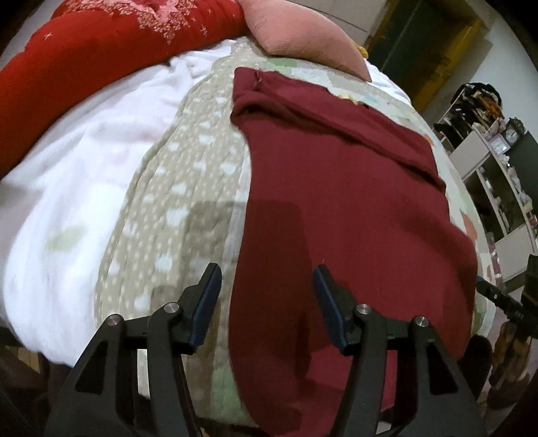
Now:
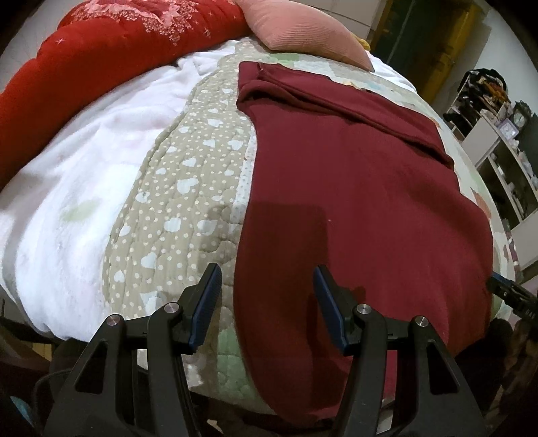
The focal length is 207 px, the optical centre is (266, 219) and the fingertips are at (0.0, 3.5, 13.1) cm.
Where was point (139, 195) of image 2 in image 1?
[126, 227]
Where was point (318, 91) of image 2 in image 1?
[315, 107]
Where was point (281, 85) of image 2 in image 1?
[277, 99]
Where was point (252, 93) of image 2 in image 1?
[247, 107]
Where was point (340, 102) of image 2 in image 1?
[337, 119]
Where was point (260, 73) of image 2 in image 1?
[258, 85]
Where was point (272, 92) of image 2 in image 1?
[268, 107]
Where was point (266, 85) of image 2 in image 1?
[262, 99]
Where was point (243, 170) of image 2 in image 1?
[237, 200]
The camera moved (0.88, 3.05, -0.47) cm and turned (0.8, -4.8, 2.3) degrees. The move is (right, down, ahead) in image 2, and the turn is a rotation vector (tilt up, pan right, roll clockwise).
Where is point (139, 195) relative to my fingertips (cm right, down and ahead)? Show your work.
Match in image 1: (126, 227)
Lens distortion: too large to triangulate
Estimated depth: about 14.4 cm
Right of the camera: about -10.3 cm
Down from the camera: about -2.0 cm
Offset = (right, down, depth) - fingertips = (-10.3, -2.0, 14.4) - (0.0, 3.5, 13.1) = (-10.3, -5.5, 1.3) cm
If I closed now, would that point be between the fingertips? no
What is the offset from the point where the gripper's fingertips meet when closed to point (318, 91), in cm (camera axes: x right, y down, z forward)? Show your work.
Match in image 1: (315, 107)
Lens distortion: too large to triangulate
Estimated depth: about 25.3 cm
Right of the camera: about 7.6 cm
Down from the camera: about -18.6 cm
Offset = (right, down, depth) - fingertips = (7.6, -18.6, 25.3) - (0.0, 3.5, 13.1) = (7.6, -22.1, 12.2) cm
If I closed now, would that point be between the fingertips? no
